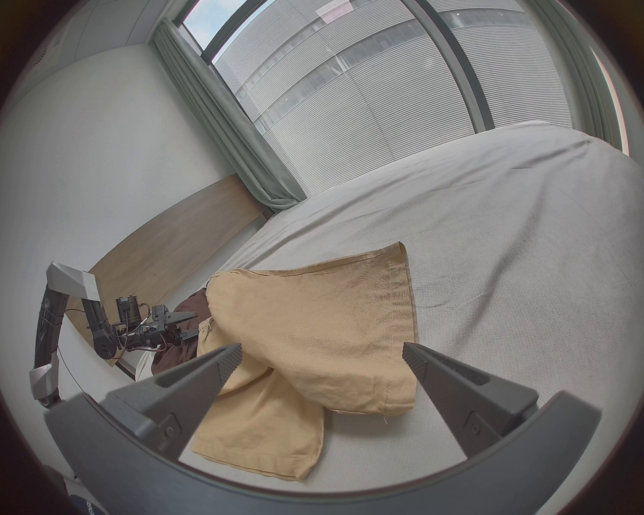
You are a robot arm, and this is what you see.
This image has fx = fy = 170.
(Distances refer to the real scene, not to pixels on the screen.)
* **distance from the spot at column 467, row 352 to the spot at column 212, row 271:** 46.8 inches
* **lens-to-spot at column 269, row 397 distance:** 6.6 inches
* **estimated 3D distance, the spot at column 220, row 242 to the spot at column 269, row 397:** 42.3 inches
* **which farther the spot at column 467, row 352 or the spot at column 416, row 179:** the spot at column 416, row 179
